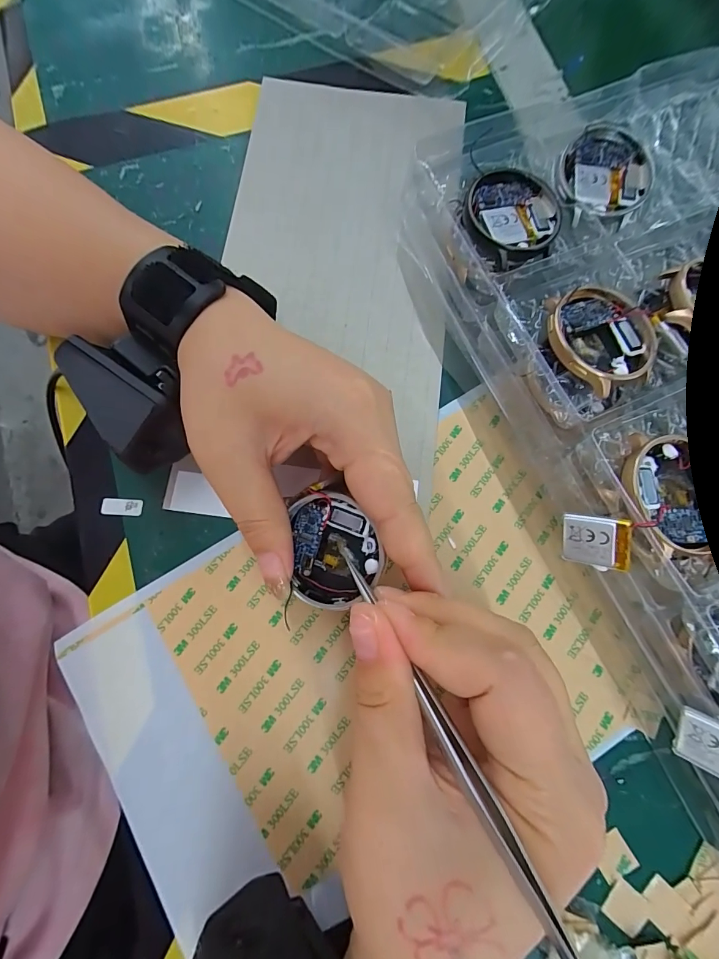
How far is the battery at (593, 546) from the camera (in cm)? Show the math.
Opposite edges: (562, 542), (631, 542)
True size ≈ 2.6 cm
Apparent size = 631 − 562 = 69 px
Focal length ≈ 400 px
Depth = focal length × true size ÷ apparent size = 400 × 2.6 ÷ 69 = 15.1 cm
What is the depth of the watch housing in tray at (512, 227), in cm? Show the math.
Opposite edges: (507, 168), (507, 272)
True size ≈ 4.7 cm
Apparent size = 272 − 168 = 104 px
Depth = focal length × true size ÷ apparent size = 400 × 4.7 ÷ 104 = 18.1 cm
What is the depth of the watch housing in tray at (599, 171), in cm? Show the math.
Opposite edges: (557, 171), (652, 171)
True size ≈ 4.5 cm
Apparent size = 652 − 557 = 95 px
Depth = focal length × true size ÷ apparent size = 400 × 4.5 ÷ 95 = 18.9 cm
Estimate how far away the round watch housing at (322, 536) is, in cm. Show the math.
Opposite edges: (333, 490), (333, 610)
True size ≈ 4.6 cm
Apparent size = 610 − 490 = 120 px
Depth = focal length × true size ÷ apparent size = 400 × 4.6 ÷ 120 = 15.3 cm
